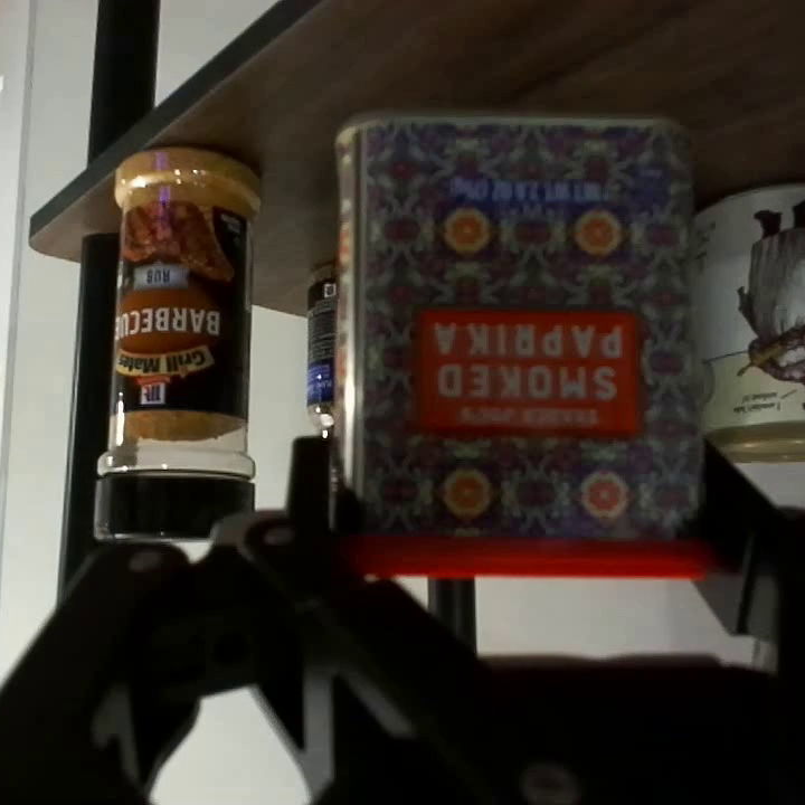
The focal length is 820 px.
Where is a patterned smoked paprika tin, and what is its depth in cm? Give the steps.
Pixel: (520, 434)
Edges: (518, 117), (518, 573)
Size in the image = 573 - 117 = 456 px
Actual size ≈ 7.7 cm
Depth = focal length * actual size / size in the image = 820 * 7.7 / 456 = 13.8 cm
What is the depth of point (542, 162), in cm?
14.0
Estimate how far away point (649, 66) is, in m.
0.244
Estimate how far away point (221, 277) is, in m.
0.290
